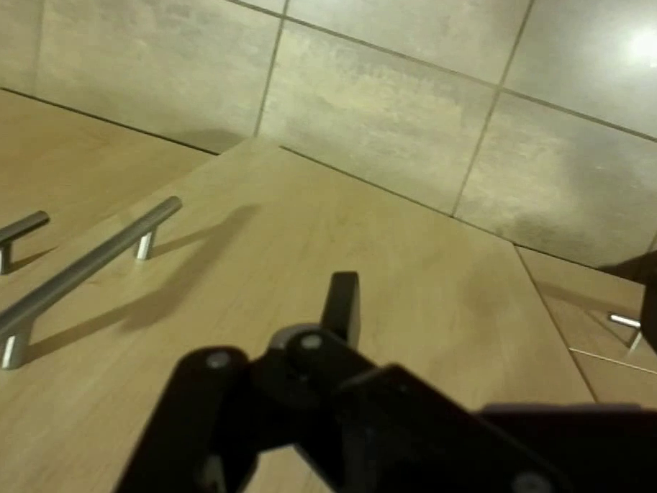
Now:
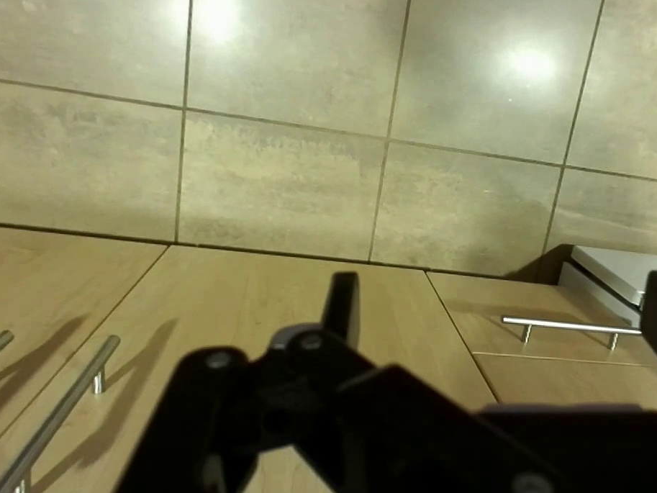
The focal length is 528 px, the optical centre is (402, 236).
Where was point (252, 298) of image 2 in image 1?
[322, 234]
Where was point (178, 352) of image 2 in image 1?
[232, 277]
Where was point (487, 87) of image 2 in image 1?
[629, 45]
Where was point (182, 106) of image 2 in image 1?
[281, 13]
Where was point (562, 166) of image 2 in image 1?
out of view
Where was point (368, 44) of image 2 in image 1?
out of view
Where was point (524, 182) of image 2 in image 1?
[646, 165]
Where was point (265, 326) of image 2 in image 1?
[333, 268]
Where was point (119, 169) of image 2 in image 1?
[204, 73]
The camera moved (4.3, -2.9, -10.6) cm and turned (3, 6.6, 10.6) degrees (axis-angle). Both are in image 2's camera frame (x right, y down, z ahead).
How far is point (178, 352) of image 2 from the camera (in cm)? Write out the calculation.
Same point in image 1: (232, 277)
Lens distortion: small
With the camera's turn undone = (232, 277) rotated by (-3, -6.6, -10.6) degrees = (175, 345)
Disparity in y = 345 - 352 = -7 px, too small to triangulate
Estimated depth ≈ 54.2 cm
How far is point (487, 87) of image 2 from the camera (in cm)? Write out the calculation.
Same point in image 1: (629, 45)
Lens distortion: small
With the camera's turn undone = (629, 45) rotated by (-3, -6.6, -10.6) degrees = (523, 51)
Disparity in x = 523 - 487 = 36 px
Pixels from centre = 523 - 402 = 121 px
Depth = (focal length · move right - pixels from centre · move ahead) / disparity = (528 · 4.3 - 121 · (-10.6)) / 36 = (2270.4 - (-1282.6)) / 36 = 3553 / 36 = 98.7 cm
